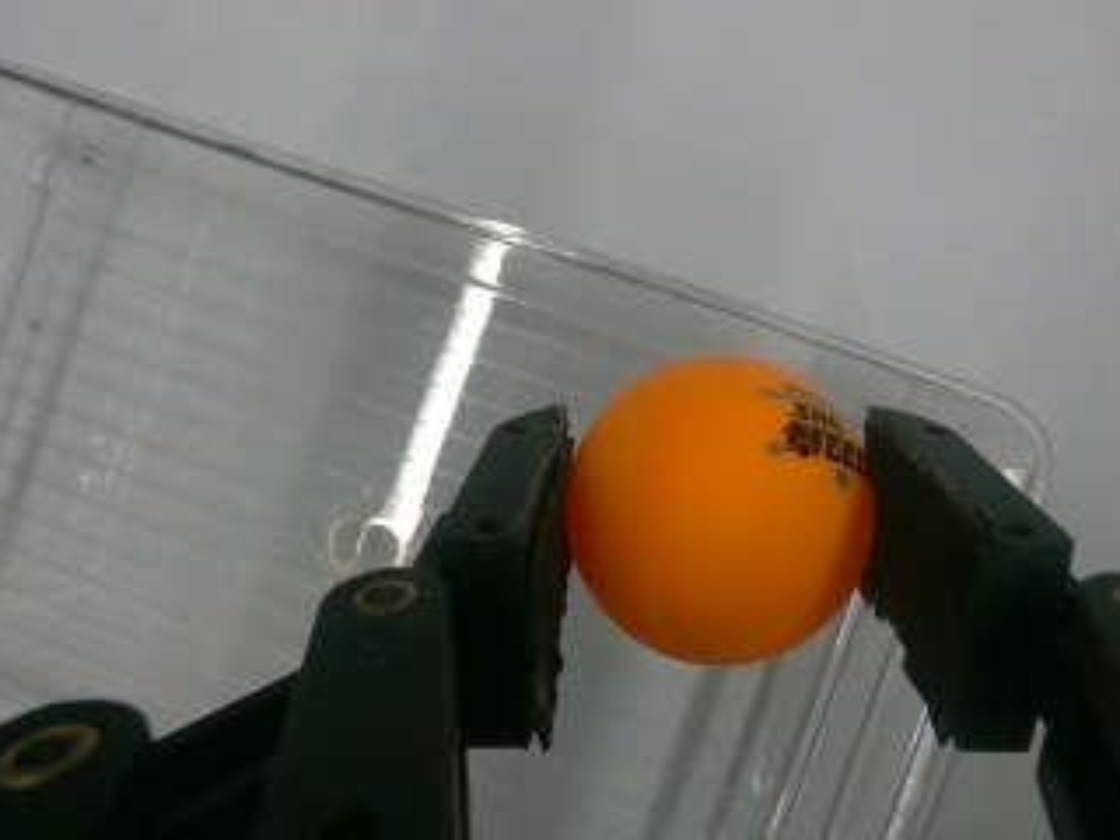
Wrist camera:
the orange ping-pong ball located at [719, 512] width (centimeters): 3.4
range to the orange ping-pong ball located at [719, 512] (centimeters): 7.6
